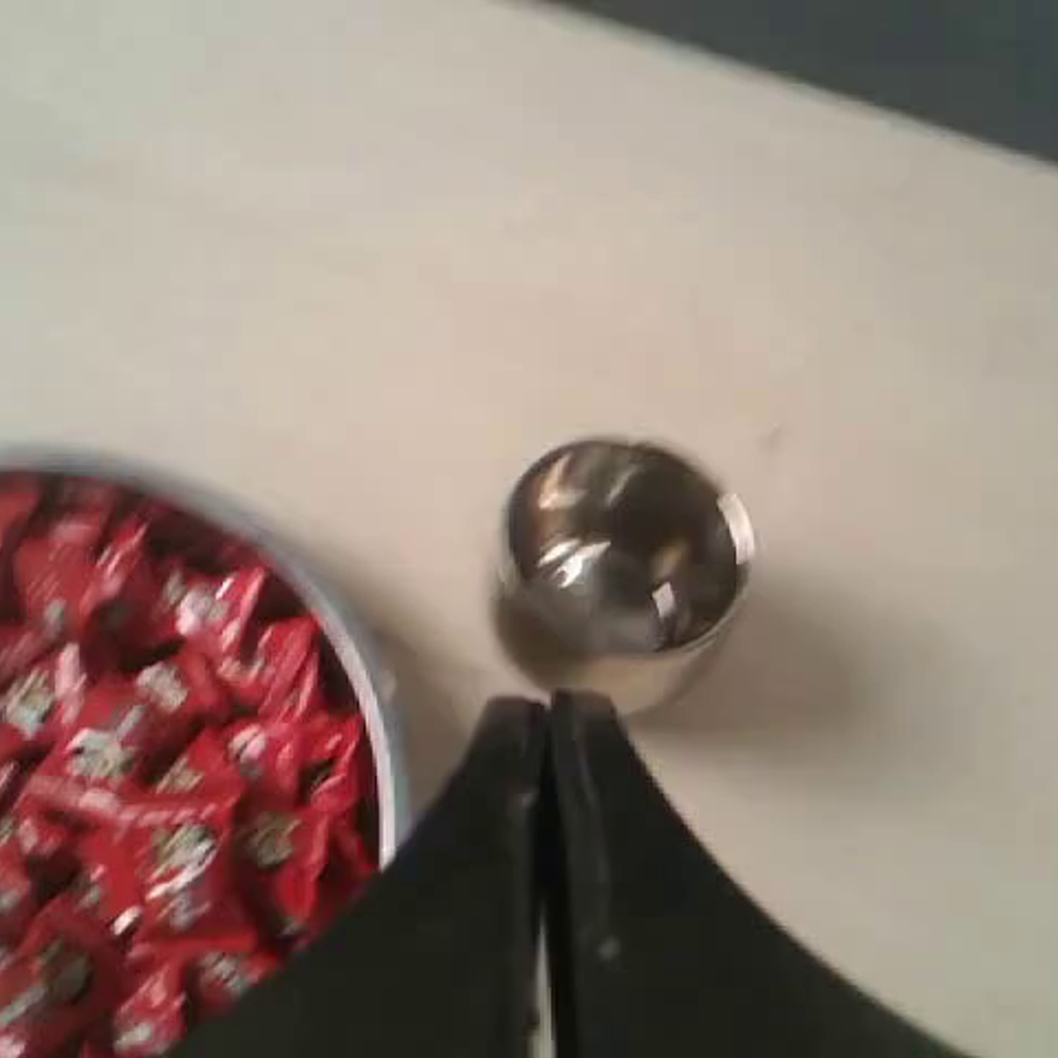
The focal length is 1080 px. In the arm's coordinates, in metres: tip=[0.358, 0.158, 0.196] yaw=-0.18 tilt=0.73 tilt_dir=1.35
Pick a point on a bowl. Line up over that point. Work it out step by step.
Bowl: pixel (629, 549)
Where the gripper would land: (506, 860)
Gap right in the picture ≈ 0.035 m
Gap up in the picture ≈ 0.092 m
Picture right, in the arm's axes = (cos(yaw), sin(yaw)) = (cos(-0.18), sin(-0.18)) = (0.984, -0.179)
Picture up, in the arm's axes = (-sin(yaw), cos(yaw)) = (0.179, 0.984)
Move = gap right × picture right + gap up × picture up = 0.035 × (0.984, -0.179) + 0.092 × (0.179, 0.984) = (0.051, 0.084) m
New position = tip + move = (0.358, 0.158) + (0.051, 0.084) = (0.409, 0.242) m
Length of the move = √(0.051² + 0.084²) = 0.098 m
Lined up before the move (within 0.02 m)? 0.098 ≥ 0.02, so no
